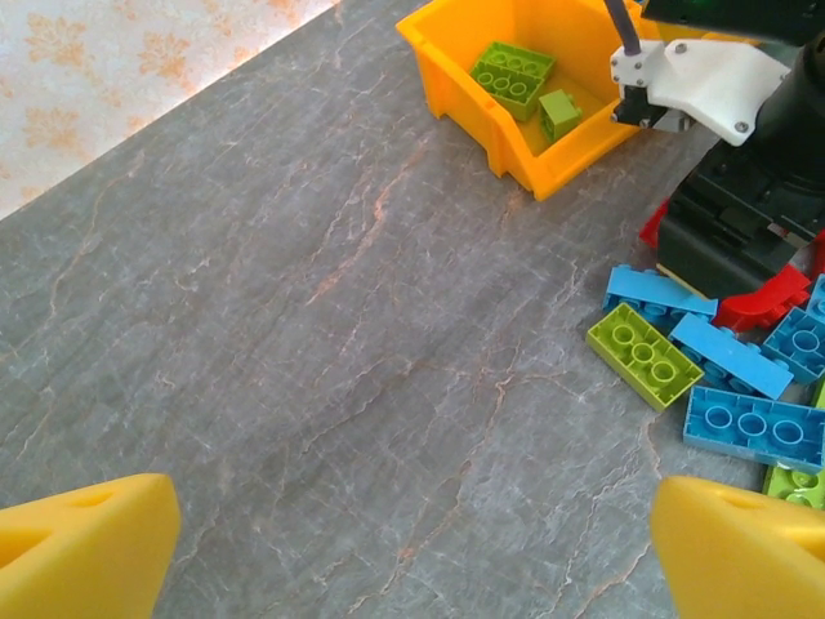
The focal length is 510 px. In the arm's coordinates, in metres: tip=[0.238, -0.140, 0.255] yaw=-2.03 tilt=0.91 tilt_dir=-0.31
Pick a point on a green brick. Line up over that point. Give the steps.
Green brick: at (623, 338)
Going straight down, the gripper lands at: (495, 534)
Error right in the picture ≈ 0.093 m
Error up in the picture ≈ 0.115 m
Picture right, in the arm's axes = (cos(yaw), sin(yaw)) = (cos(-2.03), sin(-2.03)) = (-0.443, -0.896)
Picture up, in the arm's axes = (-sin(yaw), cos(yaw)) = (0.896, -0.443)
Move = error right × picture right + error up × picture up = 0.093 × (-0.443, -0.896) + 0.115 × (0.896, -0.443) = (0.062, -0.134) m
New position = tip + move = (0.238, -0.140) + (0.062, -0.134) = (0.300, -0.274) m
Length of the move = √(0.062² + (-0.134)²) = 0.148 m
Already lined up (within 0.02 m)? 0.148 ≥ 0.02, so no
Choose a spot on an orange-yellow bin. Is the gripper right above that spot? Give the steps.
Orange-yellow bin: at (447, 32)
Going straight down, the gripper lands at: (495, 534)
Error right in the picture ≈ -0.005 m
Error up in the picture ≈ 0.384 m
Picture right, in the arm's axes = (cos(yaw), sin(yaw)) = (cos(-2.03), sin(-2.03)) = (-0.443, -0.896)
Picture up, in the arm's axes = (-sin(yaw), cos(yaw)) = (0.896, -0.443)
Move = error right × picture right + error up × picture up = -0.005 × (-0.443, -0.896) + 0.384 × (0.896, -0.443) = (0.346, -0.166) m
New position = tip + move = (0.238, -0.140) + (0.346, -0.166) = (0.584, -0.306) m
Length of the move = √(0.346² + (-0.166)²) = 0.384 m
Lined up (within 0.02 m)? 0.384 ≥ 0.02, so no
